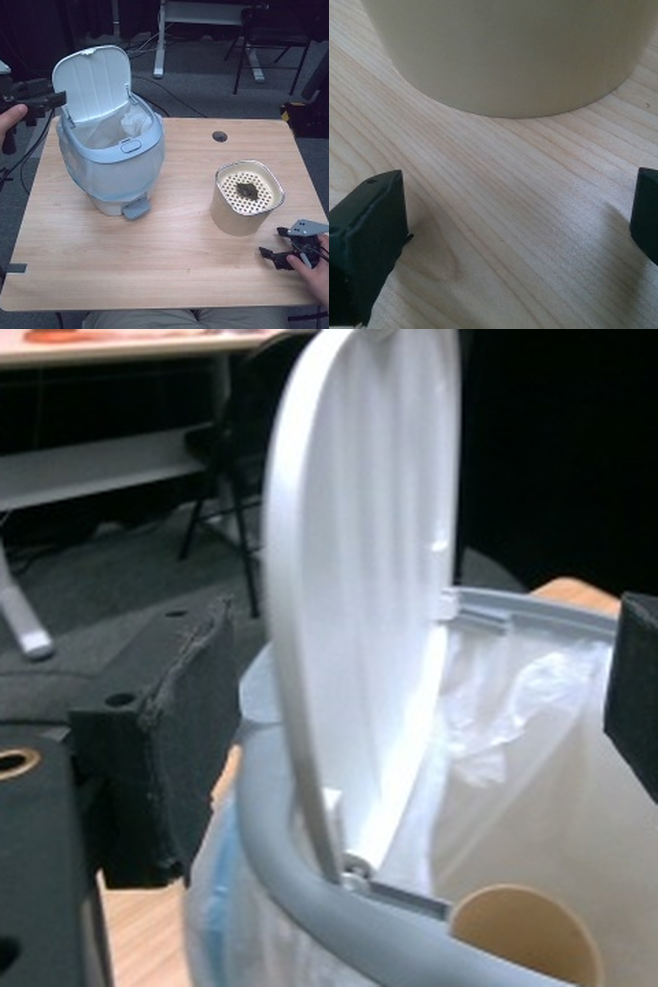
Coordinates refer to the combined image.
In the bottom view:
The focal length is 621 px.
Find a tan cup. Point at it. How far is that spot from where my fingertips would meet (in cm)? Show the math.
Where the fingertips would meet: pixel (436, 664), depth ~ 11.2 cm
Tan cup: pixel (525, 937), depth ~ 30.9 cm
Forward = object depth - fingertip depth = 30.9 - 11.2 = 19.7 cm
Right of the fingertips ~ 6.2 cm
Down from the fingertips ~ 14.0 cm
Total distance = sqrt(forward**2 + right**2 + down**2) = sqrt(19.7**2 + 6.2**2 + 14.0**2) = 25.0 cm
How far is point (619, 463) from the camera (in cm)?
131.1
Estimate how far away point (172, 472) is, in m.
1.992
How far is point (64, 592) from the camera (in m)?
1.880
